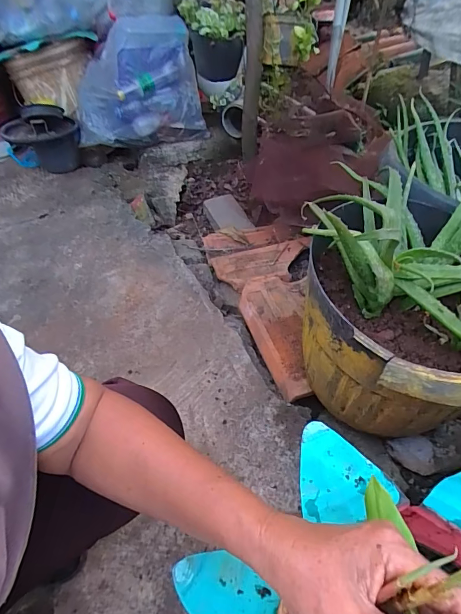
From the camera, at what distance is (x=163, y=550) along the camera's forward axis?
60.8 cm

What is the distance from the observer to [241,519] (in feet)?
0.824

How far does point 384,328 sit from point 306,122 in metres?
1.131

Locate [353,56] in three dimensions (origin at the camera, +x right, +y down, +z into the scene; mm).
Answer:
(760, -1549, 2360)

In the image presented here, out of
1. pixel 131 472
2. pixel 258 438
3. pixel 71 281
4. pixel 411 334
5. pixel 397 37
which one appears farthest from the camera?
pixel 397 37

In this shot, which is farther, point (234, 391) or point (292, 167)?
point (292, 167)

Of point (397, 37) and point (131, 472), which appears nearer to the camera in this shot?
point (131, 472)

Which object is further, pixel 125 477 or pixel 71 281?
pixel 71 281

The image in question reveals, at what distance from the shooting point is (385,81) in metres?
1.847

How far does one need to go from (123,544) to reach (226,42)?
1.240 m

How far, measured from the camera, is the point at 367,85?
6.164 feet

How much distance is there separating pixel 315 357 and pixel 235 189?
0.884 m

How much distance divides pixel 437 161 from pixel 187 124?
0.891 m

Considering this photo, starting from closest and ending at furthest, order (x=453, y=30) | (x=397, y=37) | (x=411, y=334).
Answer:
(x=411, y=334) → (x=453, y=30) → (x=397, y=37)

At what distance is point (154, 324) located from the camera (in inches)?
35.96

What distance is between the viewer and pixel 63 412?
0.305 m

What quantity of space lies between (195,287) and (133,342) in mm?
219

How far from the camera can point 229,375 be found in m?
0.804

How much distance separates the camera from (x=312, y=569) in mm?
217

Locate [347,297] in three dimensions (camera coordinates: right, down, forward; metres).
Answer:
(0.195, -0.015, 0.637)

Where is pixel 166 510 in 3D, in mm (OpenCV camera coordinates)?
(-50, 157, 295)

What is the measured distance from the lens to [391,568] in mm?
210

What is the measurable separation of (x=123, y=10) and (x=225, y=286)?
0.939m
